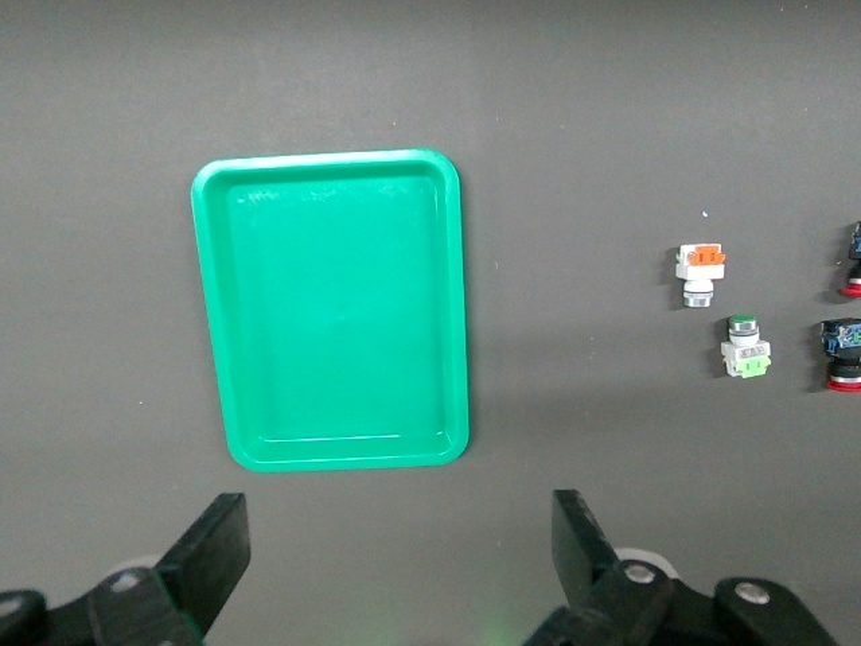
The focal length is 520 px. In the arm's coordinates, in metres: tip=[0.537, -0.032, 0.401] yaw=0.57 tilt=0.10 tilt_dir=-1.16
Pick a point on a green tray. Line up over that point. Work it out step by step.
Green tray: at (330, 310)
Spot straight below the gripper: (431, 315)
Offset right in the image ≈ -0.108 m
Offset up in the image ≈ 0.007 m
Image right, in the arm's axes = (cos(yaw), sin(yaw)) = (cos(0.57), sin(0.57)) = (0.842, 0.540)
Image up, in the arm's axes = (-sin(yaw), cos(yaw)) = (-0.540, 0.842)
Move = offset right × image right + offset up × image up = -0.108 × (0.842, 0.540) + 0.007 × (-0.540, 0.842) = (-0.095, -0.052) m
Goal = tip + move = (0.537, -0.032) + (-0.095, -0.052) = (0.442, -0.084) m
Distance to move = √((-0.095)² + (-0.052)²) = 0.108 m
Lined up to begin with (within 0.02 m)? 0.108 ≥ 0.02, so no
